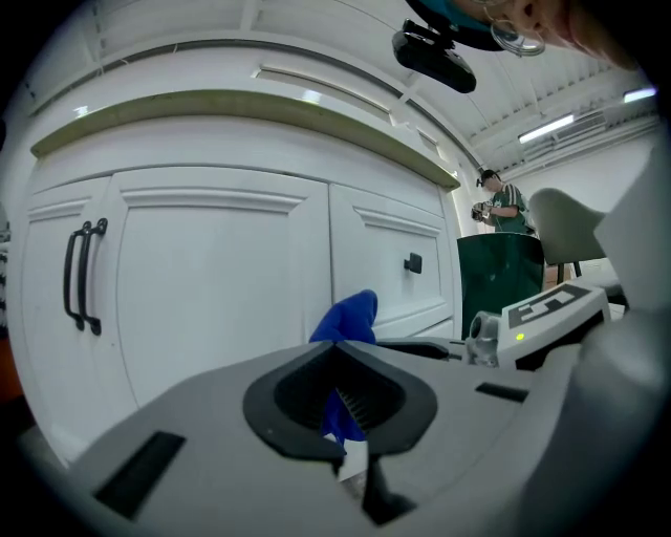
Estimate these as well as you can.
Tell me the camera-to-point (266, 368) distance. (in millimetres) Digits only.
68
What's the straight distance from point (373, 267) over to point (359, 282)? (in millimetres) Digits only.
34
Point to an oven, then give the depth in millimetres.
not in view
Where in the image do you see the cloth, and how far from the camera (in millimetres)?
(348, 313), 131 millimetres
